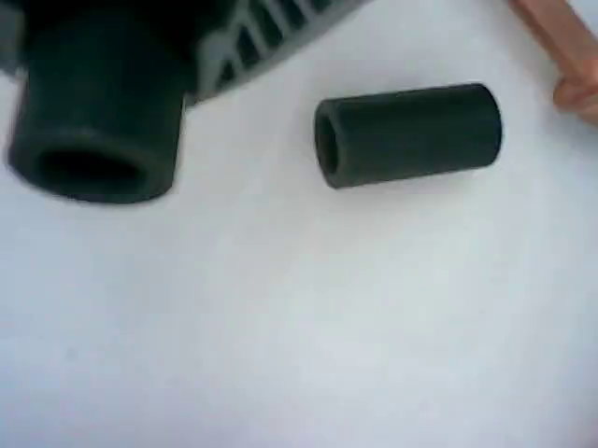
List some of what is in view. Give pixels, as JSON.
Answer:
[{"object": "loose sleeve", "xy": [406, 135]}]

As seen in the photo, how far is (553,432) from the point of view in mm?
167

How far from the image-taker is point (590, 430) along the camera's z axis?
16.5cm
